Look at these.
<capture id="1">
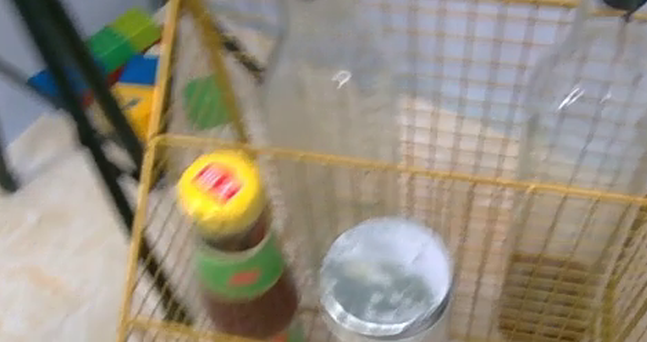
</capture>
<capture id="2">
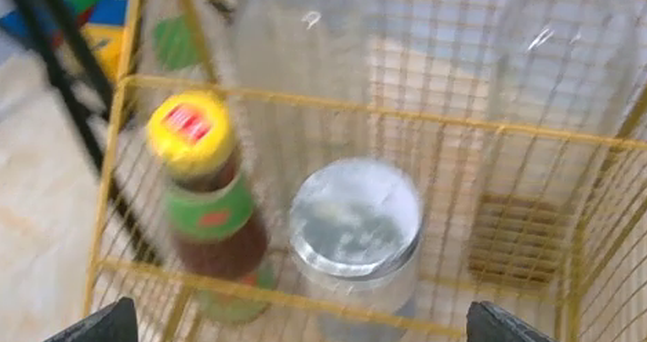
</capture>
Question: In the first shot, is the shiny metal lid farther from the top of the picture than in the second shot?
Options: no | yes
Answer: yes

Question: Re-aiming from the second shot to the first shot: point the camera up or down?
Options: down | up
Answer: up

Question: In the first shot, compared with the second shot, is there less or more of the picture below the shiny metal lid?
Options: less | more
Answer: less

